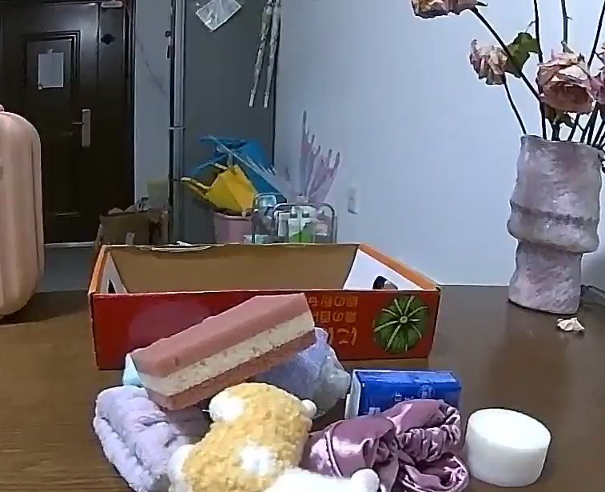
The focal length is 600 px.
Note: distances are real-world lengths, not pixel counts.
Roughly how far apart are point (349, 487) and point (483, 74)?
0.70 m

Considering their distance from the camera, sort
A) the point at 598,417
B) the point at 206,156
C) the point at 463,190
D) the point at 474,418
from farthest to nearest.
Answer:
the point at 206,156 > the point at 463,190 > the point at 598,417 > the point at 474,418

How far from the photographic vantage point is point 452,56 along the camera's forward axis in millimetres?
1484

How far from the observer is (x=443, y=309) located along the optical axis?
0.76 meters

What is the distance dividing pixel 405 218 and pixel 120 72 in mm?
3615

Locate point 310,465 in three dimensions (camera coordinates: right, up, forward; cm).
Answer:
(0.6, -12.0, 31.5)

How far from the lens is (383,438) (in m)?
0.33

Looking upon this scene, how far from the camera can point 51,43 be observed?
173.23 inches

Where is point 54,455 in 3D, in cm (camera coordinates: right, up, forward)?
(-16.4, -13.6, 35.5)

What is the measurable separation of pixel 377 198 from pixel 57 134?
3.49 m

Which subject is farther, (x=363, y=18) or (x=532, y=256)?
(x=363, y=18)

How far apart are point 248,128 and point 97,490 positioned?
3.04 meters

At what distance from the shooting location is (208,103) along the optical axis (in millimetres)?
3152

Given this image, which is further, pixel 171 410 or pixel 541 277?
pixel 541 277

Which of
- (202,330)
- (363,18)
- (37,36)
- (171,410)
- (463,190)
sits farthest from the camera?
(37,36)

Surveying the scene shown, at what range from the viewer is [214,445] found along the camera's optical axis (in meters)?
0.28

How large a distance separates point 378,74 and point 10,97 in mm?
3604

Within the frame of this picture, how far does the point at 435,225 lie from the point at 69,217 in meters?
3.87

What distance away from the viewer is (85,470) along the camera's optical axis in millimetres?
344

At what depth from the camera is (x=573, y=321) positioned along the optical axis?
71.7 cm

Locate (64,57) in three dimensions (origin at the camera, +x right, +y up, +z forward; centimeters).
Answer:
(-185.9, 161.4, 445.5)

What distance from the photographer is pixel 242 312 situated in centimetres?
36.1

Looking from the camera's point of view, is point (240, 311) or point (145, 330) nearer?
point (240, 311)
